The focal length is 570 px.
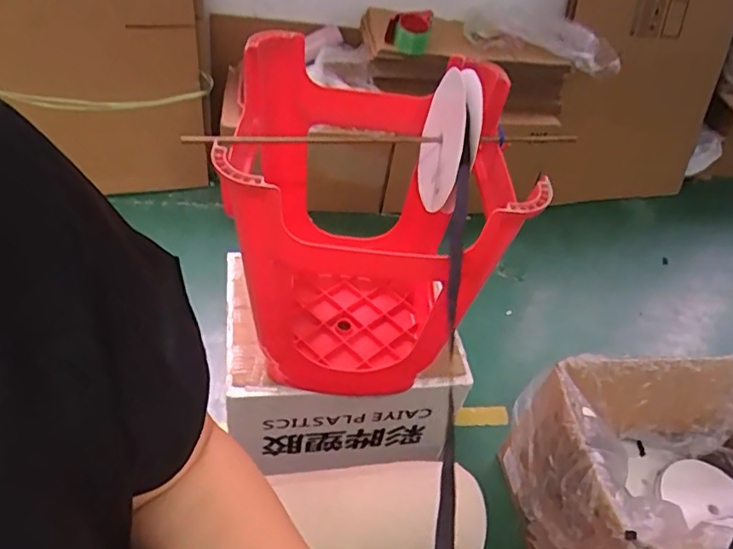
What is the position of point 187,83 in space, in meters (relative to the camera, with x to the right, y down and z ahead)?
(-0.485, -0.515, 1.546)

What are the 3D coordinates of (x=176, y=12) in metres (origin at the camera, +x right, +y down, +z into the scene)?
(-0.479, -0.659, 1.439)

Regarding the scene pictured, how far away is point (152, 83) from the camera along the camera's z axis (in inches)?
58.63

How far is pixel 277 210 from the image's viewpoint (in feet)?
1.920

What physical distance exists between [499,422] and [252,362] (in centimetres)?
64.1

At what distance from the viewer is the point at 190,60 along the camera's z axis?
151.7 cm

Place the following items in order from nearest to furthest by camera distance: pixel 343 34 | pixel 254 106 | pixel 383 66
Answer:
pixel 254 106, pixel 383 66, pixel 343 34

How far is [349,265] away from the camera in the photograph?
1.101m

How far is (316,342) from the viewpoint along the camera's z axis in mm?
996

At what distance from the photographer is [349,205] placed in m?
1.687

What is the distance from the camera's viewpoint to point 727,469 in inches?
45.06

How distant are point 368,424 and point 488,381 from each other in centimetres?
59.4

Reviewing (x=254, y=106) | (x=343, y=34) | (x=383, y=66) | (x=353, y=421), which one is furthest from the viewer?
(x=343, y=34)

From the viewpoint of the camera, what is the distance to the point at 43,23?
1356 mm

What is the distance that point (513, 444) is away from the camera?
115.4 centimetres

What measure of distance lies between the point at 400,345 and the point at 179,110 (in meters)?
1.042

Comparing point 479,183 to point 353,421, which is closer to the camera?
point 479,183

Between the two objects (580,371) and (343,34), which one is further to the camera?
(343,34)

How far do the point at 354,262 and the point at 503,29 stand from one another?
800mm

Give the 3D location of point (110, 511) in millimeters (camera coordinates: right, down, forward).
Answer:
(-117, 109, 262)

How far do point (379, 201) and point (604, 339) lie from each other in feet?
2.411

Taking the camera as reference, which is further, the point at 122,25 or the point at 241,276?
the point at 122,25

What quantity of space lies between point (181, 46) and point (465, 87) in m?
1.039
